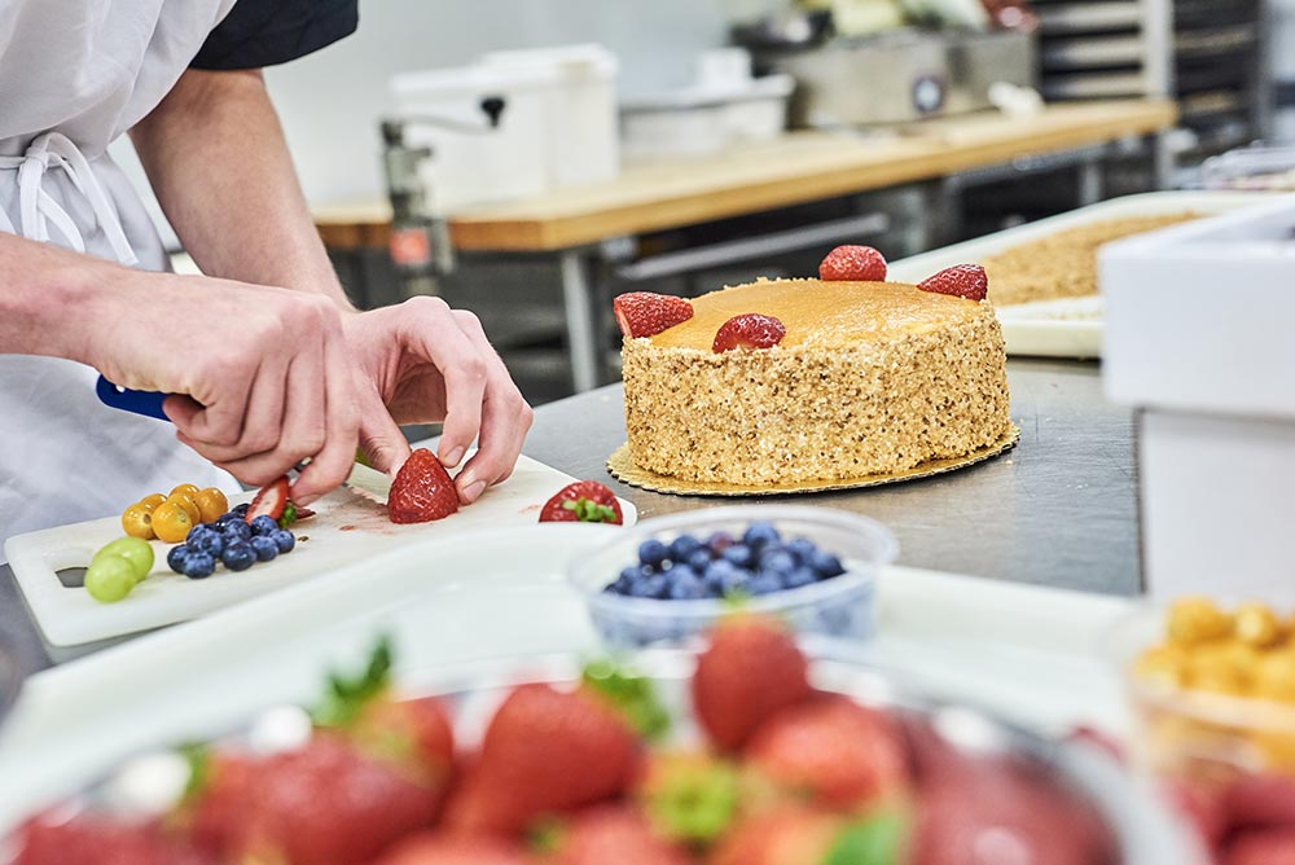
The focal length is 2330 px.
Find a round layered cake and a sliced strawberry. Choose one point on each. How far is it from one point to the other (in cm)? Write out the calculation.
Round layered cake: pixel (816, 385), depth ≈ 124.9 cm
Sliced strawberry: pixel (583, 505), depth ≈ 117.0 cm
Gap in the image plane ≈ 13.8 cm
Depth gap = 124.9 − 117.0 = 7.9 cm
Total distance = √(gap in the image plane² + depth gap²) = √(13.8² + 7.9²) = 15.9 cm
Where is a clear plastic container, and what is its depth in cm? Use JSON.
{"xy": [788, 604], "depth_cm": 93.9}
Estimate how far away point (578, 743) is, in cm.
77.3
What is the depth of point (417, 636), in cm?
105.1
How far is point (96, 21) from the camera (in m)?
1.412
